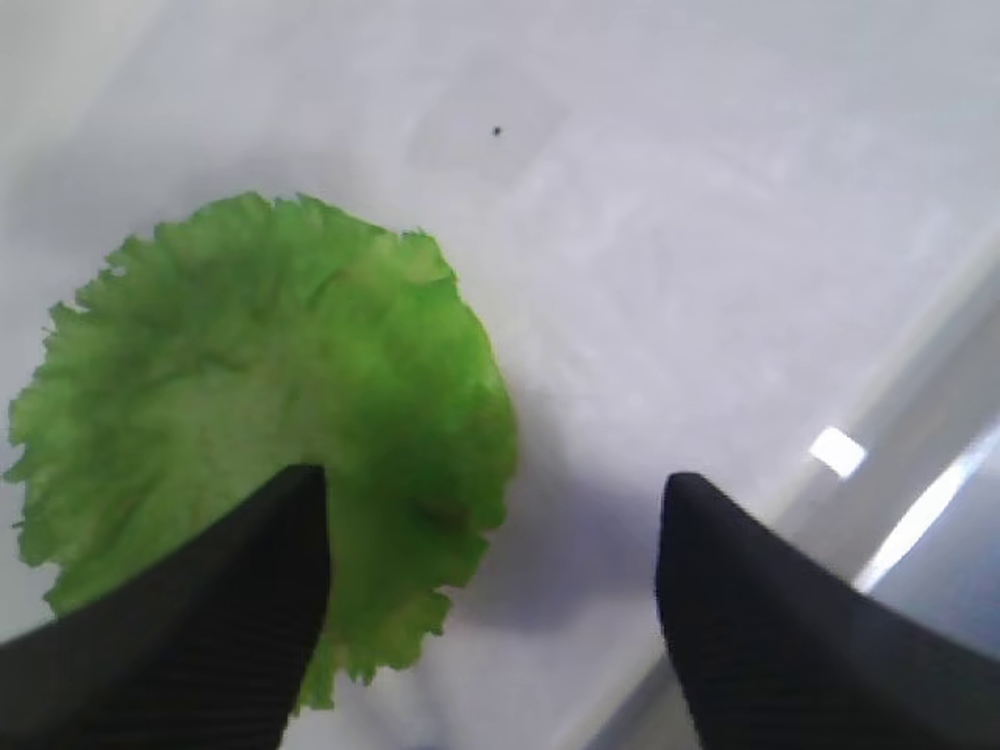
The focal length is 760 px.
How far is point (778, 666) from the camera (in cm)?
7.7
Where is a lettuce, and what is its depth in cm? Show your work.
Location: (233, 389)
Opposite edges: (45, 344), (498, 527)
Span in pixels = √((498 − 45)² + (527 − 344)²) = 489 px
Actual span ≈ 11.9 cm
Distance from the camera = focal length × actual span / span in pixels = 760 × 11.9 / 489 = 18.5 cm
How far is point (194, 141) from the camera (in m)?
0.203
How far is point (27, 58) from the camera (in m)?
0.205
